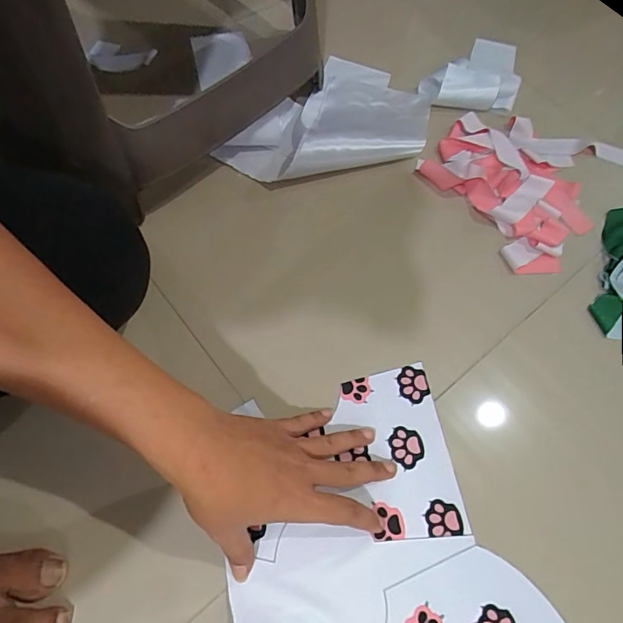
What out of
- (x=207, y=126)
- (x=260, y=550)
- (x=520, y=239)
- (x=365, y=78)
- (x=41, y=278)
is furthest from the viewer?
(x=365, y=78)

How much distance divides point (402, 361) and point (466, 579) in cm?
19.5

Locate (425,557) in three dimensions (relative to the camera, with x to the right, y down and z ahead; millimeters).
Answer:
(97, 210, 374)

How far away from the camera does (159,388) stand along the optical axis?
0.934 ft

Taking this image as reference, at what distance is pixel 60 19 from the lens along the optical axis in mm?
321

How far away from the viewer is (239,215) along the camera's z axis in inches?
20.92

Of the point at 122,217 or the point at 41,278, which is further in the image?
the point at 122,217

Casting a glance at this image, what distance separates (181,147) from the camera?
18.10 inches

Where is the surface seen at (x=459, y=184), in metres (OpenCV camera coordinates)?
(0.179, -0.154, 0.529)

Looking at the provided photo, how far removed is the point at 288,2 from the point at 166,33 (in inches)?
7.50

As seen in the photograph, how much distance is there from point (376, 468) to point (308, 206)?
0.31m

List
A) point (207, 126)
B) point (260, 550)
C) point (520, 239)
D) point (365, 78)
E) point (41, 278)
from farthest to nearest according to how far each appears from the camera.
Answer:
point (365, 78)
point (520, 239)
point (207, 126)
point (260, 550)
point (41, 278)

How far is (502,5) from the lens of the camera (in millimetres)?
955

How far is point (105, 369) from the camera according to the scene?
0.886ft

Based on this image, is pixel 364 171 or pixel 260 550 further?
pixel 364 171

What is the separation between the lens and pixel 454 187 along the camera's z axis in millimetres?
532

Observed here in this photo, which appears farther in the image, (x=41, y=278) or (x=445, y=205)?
(x=445, y=205)

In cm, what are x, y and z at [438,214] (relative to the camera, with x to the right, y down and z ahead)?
(15.5, -11.8, 53.2)

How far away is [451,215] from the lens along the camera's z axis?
0.53 m

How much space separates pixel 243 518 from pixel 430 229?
0.38 metres

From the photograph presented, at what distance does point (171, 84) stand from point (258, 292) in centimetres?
33.2

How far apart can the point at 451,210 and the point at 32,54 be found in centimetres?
43.8

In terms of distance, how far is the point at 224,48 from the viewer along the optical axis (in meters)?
0.63
